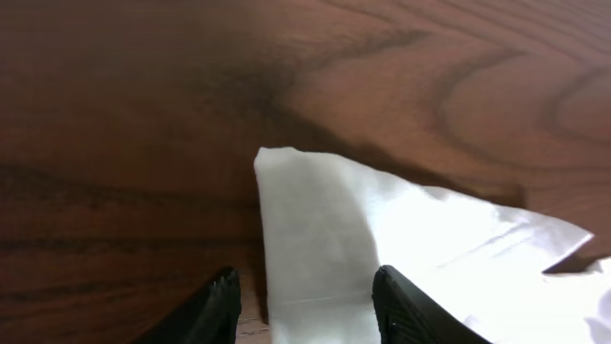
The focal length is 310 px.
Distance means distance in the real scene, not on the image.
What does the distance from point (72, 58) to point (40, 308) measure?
0.071 meters

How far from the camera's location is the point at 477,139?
0.172 meters

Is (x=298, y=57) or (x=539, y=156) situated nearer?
(x=298, y=57)

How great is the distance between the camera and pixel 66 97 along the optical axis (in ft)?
0.295

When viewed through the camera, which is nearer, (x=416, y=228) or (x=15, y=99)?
(x=15, y=99)

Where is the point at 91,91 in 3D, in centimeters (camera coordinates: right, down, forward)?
(-6.6, -2.5, 9.3)

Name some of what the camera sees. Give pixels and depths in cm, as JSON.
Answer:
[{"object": "shirt", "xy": [315, 220], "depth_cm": 12.1}]

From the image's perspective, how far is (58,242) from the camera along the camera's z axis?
0.087 m

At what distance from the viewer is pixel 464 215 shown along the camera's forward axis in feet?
0.523

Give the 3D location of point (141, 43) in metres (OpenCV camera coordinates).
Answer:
(-0.054, -0.042, 0.100)

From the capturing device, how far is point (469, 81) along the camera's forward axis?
0.172 metres

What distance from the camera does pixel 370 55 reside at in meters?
0.142

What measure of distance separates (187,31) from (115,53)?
0.080 ft

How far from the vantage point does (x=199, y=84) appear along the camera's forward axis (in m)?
0.107

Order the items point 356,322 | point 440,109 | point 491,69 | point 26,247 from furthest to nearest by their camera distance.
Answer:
1. point 491,69
2. point 440,109
3. point 356,322
4. point 26,247

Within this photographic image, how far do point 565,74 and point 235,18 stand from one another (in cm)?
23.9

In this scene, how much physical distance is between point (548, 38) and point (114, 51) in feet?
0.865

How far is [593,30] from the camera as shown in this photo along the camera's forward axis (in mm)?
245
